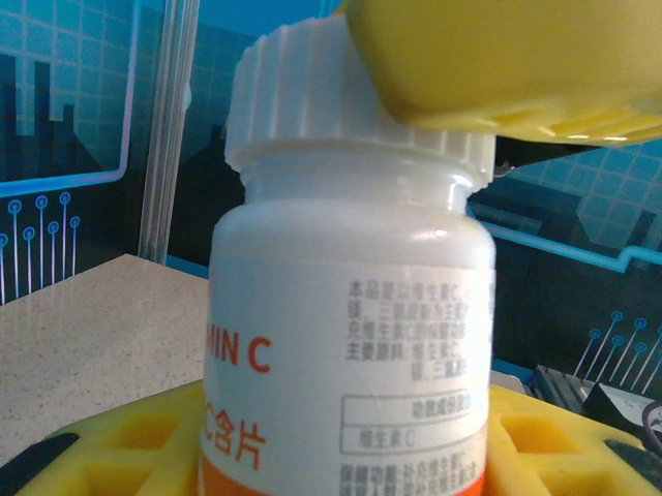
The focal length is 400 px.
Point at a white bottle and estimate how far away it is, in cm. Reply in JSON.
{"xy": [353, 273], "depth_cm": 4.8}
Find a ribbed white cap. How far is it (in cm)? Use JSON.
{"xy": [304, 90], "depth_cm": 5.1}
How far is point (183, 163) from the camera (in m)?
0.72
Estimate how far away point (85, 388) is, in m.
0.41
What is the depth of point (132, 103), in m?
0.62
